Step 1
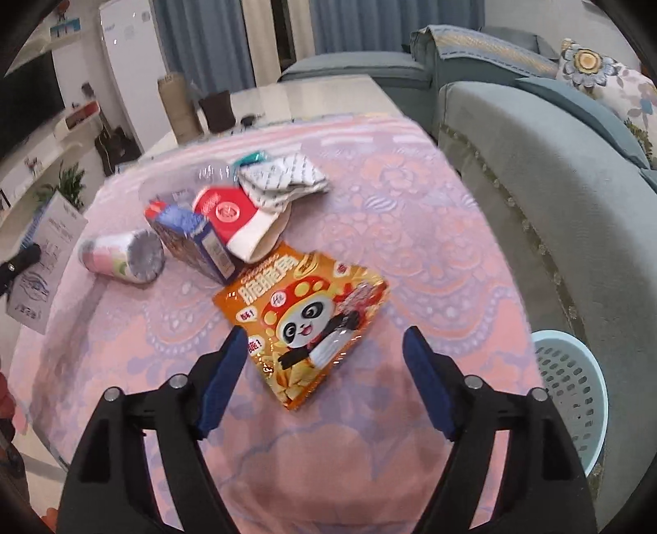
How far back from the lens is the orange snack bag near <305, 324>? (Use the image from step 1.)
14.4 cm
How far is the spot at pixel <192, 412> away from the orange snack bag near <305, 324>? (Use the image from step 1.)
8.9 cm
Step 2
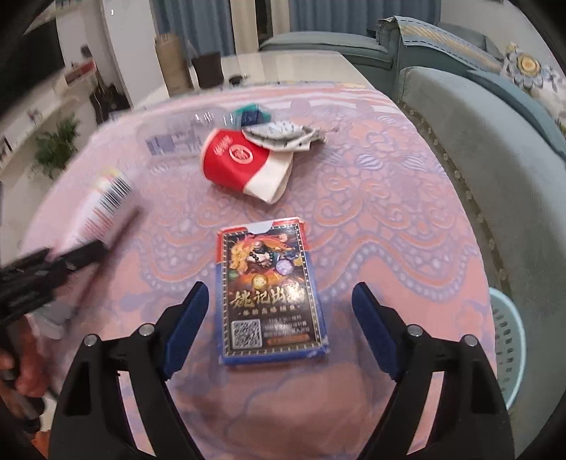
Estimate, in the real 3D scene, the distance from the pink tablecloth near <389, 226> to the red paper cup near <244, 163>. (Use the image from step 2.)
12.5 cm
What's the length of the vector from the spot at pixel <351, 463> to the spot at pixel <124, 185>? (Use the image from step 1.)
59.2 cm
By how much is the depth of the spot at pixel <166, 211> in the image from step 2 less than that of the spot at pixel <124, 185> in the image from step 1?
19.9 cm
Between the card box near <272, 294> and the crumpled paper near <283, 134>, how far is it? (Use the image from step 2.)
13.2 cm
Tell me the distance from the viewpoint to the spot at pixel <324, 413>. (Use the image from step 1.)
12.1 cm
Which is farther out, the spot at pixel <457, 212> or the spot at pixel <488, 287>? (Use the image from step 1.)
the spot at pixel <457, 212>
